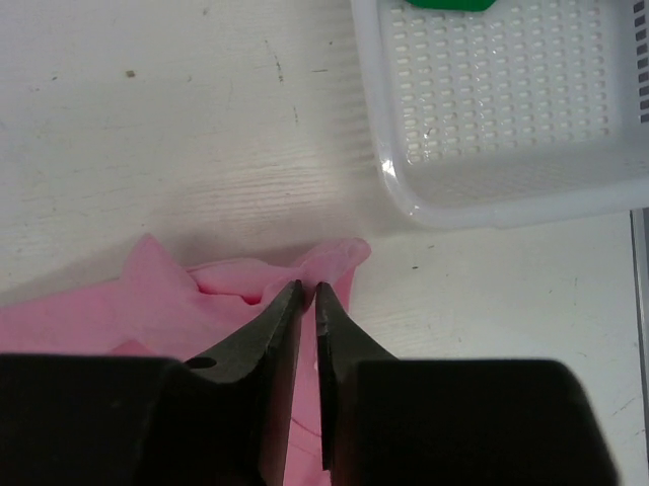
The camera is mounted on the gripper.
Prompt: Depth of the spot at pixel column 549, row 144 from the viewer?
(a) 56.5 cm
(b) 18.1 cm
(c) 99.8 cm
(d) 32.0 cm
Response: d

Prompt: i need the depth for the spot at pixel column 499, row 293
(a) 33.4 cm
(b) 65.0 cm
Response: a

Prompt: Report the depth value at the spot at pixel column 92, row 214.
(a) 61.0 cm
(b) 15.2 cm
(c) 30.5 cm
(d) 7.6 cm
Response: c

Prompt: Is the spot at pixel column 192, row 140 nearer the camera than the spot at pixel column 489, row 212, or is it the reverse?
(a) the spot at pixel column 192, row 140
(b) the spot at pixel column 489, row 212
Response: b

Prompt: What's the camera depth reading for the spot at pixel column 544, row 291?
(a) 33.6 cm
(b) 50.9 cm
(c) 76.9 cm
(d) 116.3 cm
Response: a

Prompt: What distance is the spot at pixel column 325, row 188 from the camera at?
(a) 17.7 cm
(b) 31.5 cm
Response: b

